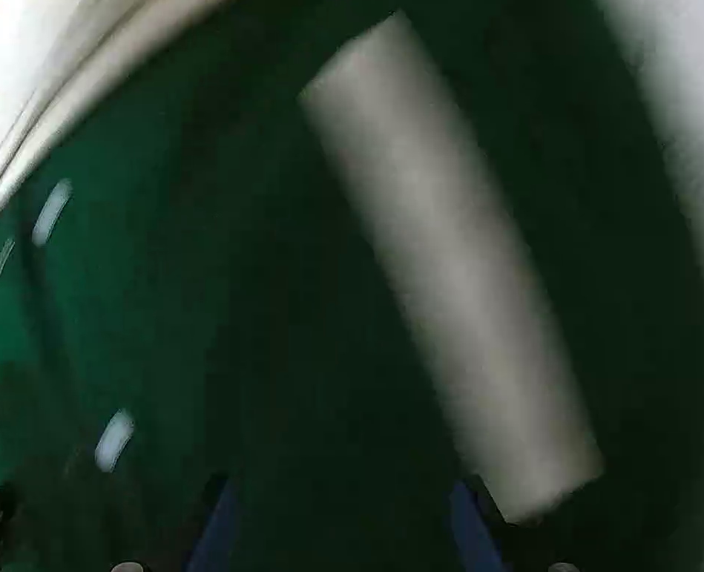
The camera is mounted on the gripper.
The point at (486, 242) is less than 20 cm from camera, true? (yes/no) yes
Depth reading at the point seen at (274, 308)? 12.9 cm, roughly.
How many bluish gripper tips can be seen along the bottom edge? Two tips
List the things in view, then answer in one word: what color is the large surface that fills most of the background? Green
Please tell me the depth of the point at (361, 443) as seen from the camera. I'd estimate 12.3 cm.
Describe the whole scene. A blurry, close-up view shows a dark green surface with a long, pale grey-beige bar-shaped object lying diagonally across it. A few small whitish marks appear on the left, and pale areas show at the upper corners. Two bluish gripper tips poke in from the bottom edge.
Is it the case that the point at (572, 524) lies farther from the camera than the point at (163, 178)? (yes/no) no
